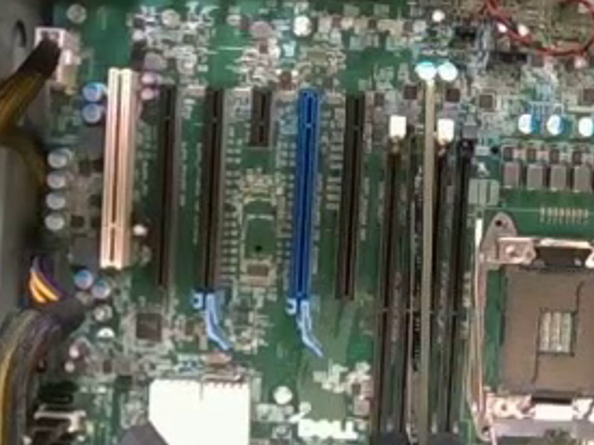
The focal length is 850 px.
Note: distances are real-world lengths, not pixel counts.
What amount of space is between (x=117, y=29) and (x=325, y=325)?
15.8 cm

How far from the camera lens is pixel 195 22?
1.227 ft

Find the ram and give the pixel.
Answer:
(428, 223)

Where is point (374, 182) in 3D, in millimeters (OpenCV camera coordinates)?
(35, -18, 373)

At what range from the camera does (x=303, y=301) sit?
36.7 cm

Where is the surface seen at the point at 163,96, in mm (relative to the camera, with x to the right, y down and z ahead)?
(-57, -54, 366)

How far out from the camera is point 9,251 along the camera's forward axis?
363 millimetres

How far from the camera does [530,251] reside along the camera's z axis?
1.210 ft

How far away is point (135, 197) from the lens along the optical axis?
37.8 cm

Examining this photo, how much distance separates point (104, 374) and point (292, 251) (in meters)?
0.101

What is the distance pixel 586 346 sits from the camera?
14.69 inches

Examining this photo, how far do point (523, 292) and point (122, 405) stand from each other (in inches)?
7.30

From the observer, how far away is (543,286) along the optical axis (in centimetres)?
37.2

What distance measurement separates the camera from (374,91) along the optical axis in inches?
14.65

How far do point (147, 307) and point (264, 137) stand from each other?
0.092m

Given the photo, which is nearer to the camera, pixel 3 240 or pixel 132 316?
pixel 3 240
